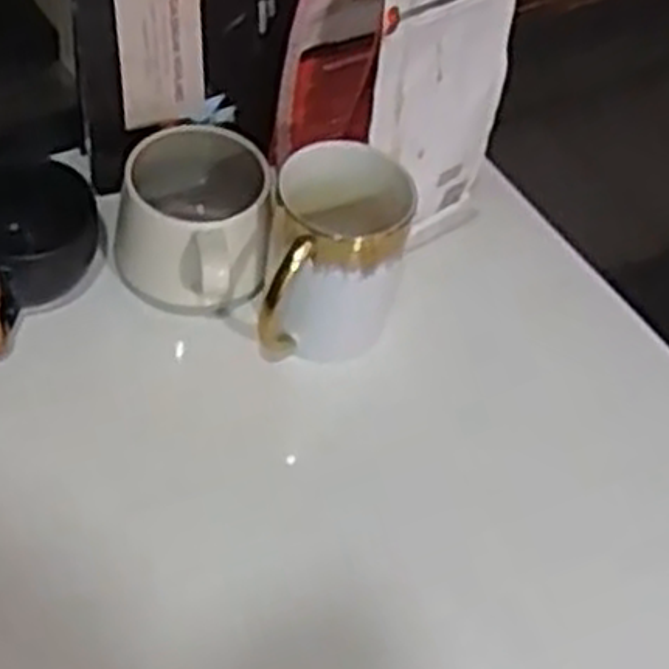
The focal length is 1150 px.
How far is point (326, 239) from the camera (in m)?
0.587
